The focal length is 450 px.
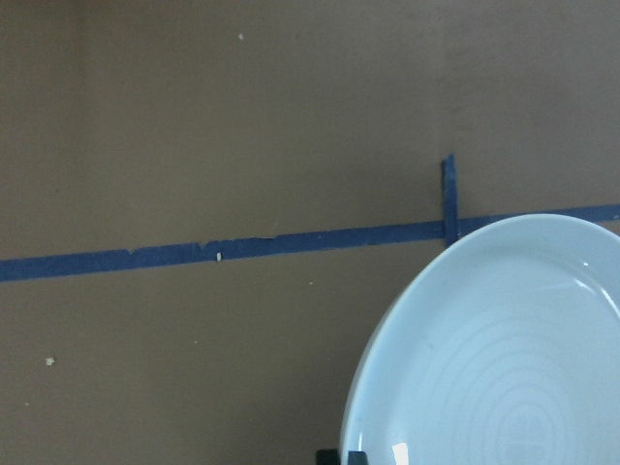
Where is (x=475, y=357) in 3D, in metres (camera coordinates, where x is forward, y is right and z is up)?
(0.176, 0.064, -0.048)

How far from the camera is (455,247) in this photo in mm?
172

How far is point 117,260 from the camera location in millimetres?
212

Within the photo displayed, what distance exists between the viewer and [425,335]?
0.560ft

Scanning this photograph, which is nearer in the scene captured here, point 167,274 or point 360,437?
point 360,437

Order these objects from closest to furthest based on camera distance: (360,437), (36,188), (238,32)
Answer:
1. (360,437)
2. (36,188)
3. (238,32)

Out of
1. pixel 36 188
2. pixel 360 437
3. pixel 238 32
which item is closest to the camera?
pixel 360 437

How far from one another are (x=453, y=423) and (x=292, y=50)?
0.189 m

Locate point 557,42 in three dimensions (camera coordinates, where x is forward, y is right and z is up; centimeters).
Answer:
(26.7, 14.7, 11.5)

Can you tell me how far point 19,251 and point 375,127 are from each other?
0.182m

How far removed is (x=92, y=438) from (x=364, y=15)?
0.251 meters

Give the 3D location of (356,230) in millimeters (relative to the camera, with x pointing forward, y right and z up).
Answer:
(238, 25, 3)

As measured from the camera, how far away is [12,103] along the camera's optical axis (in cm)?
20.4

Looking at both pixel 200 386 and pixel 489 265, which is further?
pixel 200 386

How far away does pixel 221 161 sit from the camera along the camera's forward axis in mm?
223

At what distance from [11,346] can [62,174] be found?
3.18 inches

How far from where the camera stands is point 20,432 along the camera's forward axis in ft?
0.664

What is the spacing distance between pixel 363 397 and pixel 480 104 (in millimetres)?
179

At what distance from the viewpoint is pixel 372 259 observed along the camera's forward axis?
23.9 cm

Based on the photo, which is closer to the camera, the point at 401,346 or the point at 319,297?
the point at 401,346

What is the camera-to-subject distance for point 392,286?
24.1cm

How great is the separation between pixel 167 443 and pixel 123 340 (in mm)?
54

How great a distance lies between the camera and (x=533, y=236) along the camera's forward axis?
180 millimetres
